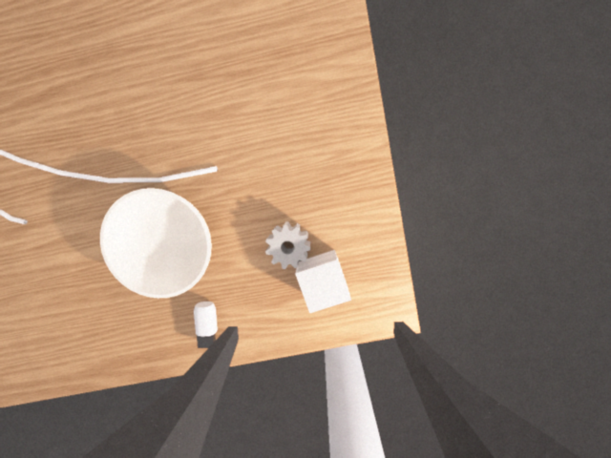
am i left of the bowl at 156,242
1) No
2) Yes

1)

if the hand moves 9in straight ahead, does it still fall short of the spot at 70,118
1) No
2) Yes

1)

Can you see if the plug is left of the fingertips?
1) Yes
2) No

1)

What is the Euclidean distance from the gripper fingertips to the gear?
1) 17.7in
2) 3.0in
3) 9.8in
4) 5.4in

4)

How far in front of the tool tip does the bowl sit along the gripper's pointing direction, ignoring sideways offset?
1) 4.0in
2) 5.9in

2)

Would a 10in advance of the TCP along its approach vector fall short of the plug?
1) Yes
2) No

2)

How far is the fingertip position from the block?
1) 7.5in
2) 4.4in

2)

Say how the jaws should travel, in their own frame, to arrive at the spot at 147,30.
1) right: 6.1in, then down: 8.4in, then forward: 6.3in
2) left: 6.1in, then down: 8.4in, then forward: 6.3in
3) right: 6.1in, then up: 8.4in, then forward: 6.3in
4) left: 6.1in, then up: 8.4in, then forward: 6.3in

4)

